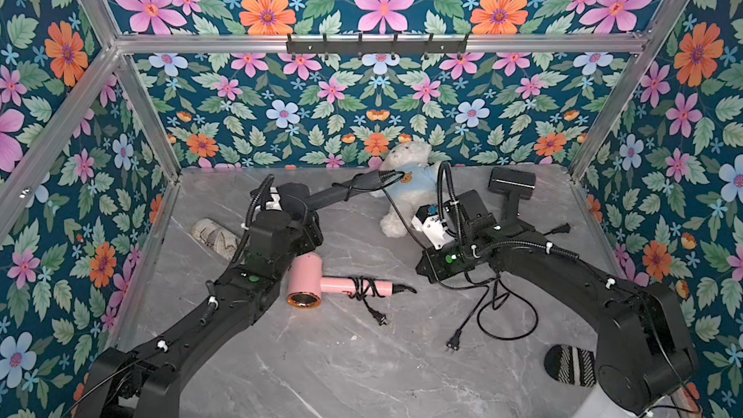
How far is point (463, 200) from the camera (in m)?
0.72
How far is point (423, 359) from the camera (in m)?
0.88
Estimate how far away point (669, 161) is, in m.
0.92
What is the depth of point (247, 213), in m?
0.65
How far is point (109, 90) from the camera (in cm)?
97.1
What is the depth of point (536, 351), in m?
0.89
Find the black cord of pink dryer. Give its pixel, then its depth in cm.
(365, 286), 93.9 cm
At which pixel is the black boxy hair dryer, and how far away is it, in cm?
(516, 185), 112.2 cm
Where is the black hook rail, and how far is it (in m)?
(392, 47), 0.940 m
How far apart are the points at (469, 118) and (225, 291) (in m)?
0.81
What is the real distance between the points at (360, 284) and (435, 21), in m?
0.60
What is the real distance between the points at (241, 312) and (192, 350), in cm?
9.9
